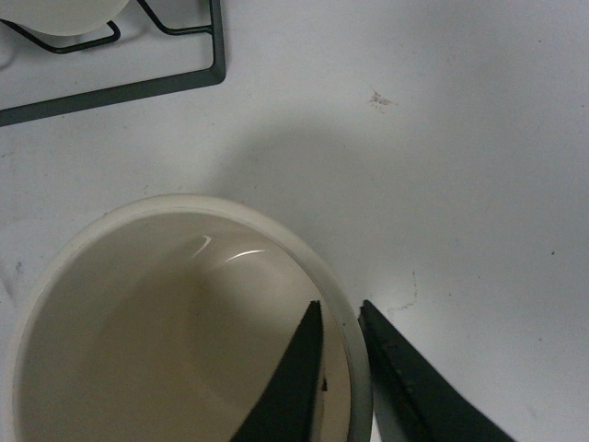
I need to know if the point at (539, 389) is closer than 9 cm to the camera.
No

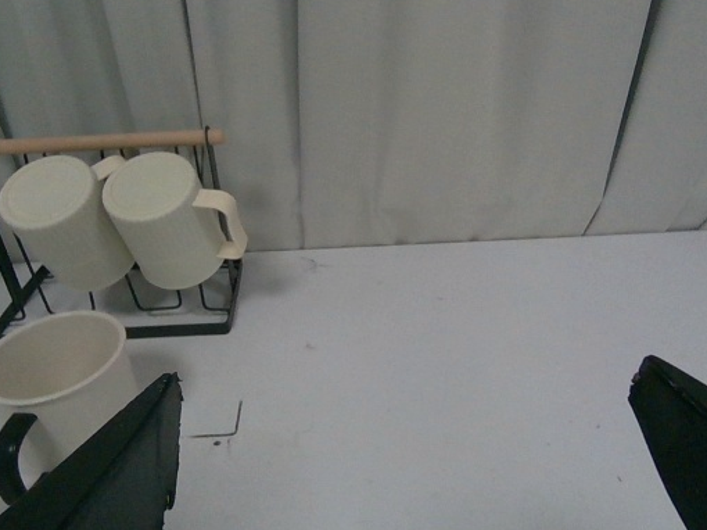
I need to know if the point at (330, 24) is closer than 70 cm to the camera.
Yes

